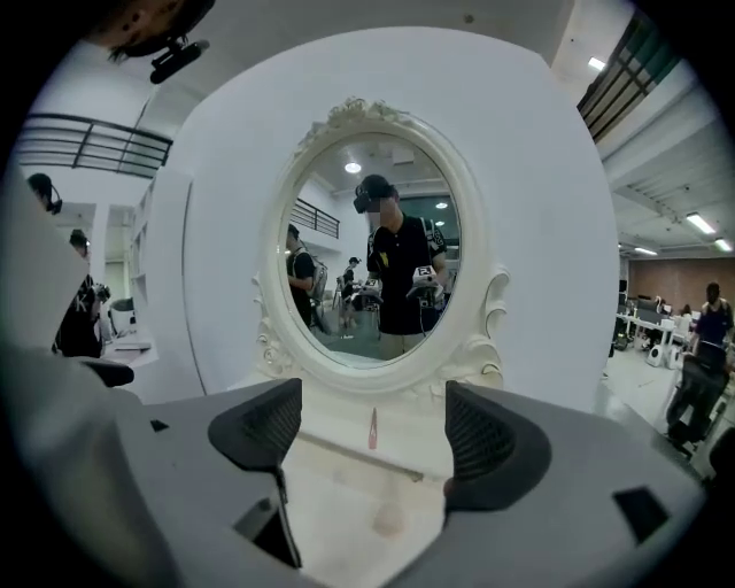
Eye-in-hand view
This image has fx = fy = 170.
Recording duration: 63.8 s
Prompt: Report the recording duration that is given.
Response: 63.8 seconds

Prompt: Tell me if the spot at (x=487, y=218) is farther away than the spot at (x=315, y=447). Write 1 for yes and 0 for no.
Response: 0

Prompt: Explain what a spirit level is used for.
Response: A spirit level is used to check whether a surface is perfectly horizontal or vertical.

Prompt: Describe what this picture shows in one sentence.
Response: A wide-angle view past two dark-tipped gripper jaws shows an ornate oval mirror on a white dressing table, reflecting a person in a black cap and shirt, with other people around a bright indoor space.

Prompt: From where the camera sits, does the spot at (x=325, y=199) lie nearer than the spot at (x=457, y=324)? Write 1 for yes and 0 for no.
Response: 0

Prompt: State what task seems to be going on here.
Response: Someone seems to be moving a gripper toward a small, thin pinkish-red item on a white tabletop.

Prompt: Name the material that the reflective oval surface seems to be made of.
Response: Mirrored glass

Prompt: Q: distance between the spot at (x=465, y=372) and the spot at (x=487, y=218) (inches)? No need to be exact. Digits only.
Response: 12

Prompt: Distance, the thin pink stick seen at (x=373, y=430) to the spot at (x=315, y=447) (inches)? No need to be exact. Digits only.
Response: 7

